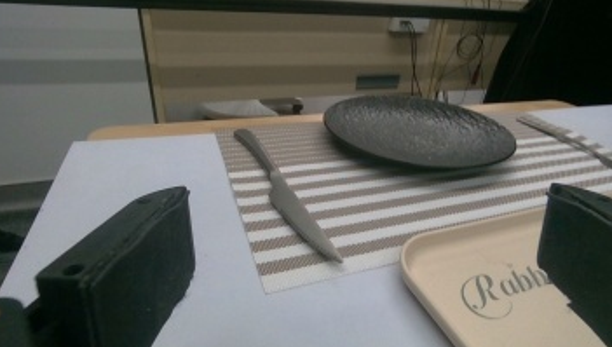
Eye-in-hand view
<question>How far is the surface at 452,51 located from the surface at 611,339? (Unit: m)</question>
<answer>roughly 1.813 m</answer>
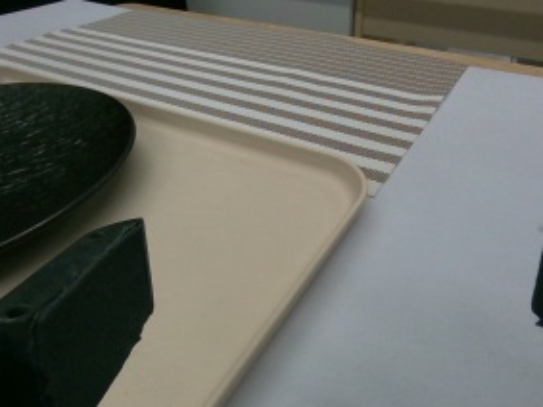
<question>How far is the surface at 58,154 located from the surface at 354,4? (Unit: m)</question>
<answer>roughly 1.394 m</answer>
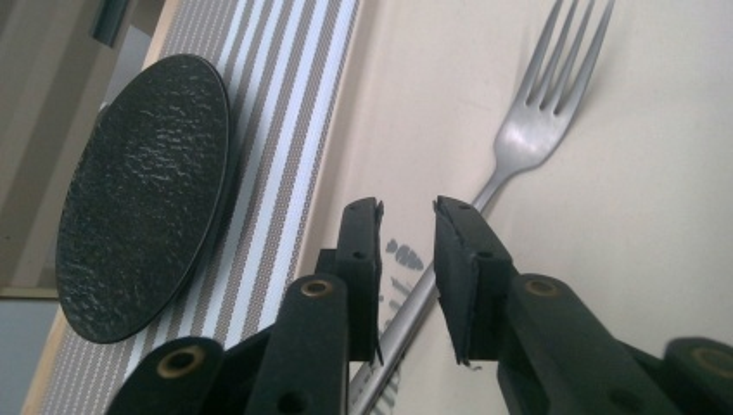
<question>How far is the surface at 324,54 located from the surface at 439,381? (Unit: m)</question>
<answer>roughly 0.188 m</answer>
